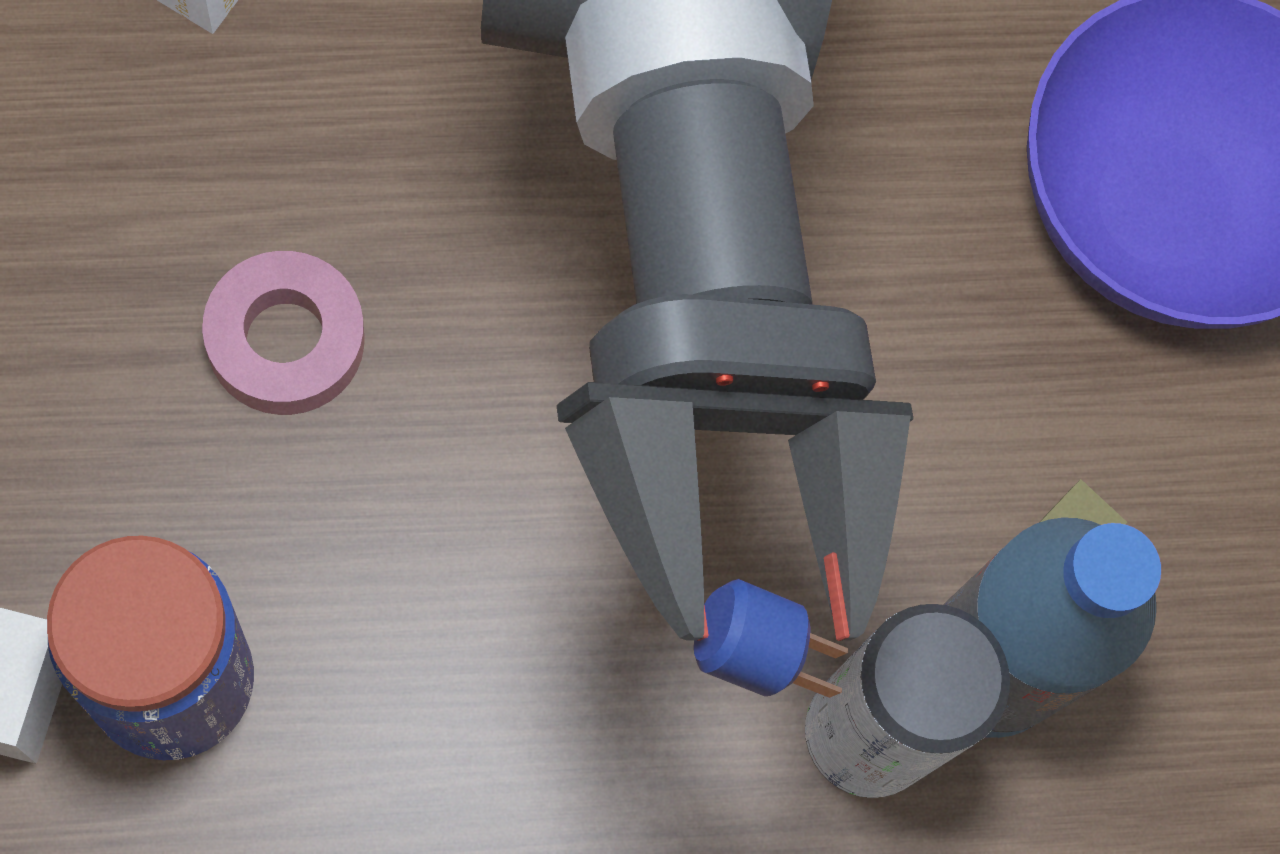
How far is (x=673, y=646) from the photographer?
36.91 inches

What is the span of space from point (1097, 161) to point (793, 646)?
1.388 ft

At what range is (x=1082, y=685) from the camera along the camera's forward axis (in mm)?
819

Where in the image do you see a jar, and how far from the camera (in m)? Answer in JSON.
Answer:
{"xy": [150, 647], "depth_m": 0.797}

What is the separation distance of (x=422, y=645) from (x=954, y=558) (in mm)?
223

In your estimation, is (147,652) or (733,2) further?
(147,652)

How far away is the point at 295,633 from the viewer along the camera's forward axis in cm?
92.5

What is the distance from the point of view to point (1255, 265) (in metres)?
0.994

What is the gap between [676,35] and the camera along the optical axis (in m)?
0.691

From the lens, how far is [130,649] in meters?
0.796

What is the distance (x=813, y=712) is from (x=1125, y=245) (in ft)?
0.836

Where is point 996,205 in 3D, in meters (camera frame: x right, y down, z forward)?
(0.155, -0.096, 1.004)

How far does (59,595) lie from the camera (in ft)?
2.620

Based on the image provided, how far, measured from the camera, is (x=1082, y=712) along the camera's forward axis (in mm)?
945

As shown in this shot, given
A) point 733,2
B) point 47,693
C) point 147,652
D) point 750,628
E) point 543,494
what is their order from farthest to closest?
point 543,494 → point 47,693 → point 147,652 → point 733,2 → point 750,628

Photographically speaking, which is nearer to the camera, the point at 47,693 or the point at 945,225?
the point at 47,693

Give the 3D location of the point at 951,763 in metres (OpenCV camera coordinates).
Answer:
(0.126, 0.136, 0.934)

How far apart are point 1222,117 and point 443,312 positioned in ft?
1.157
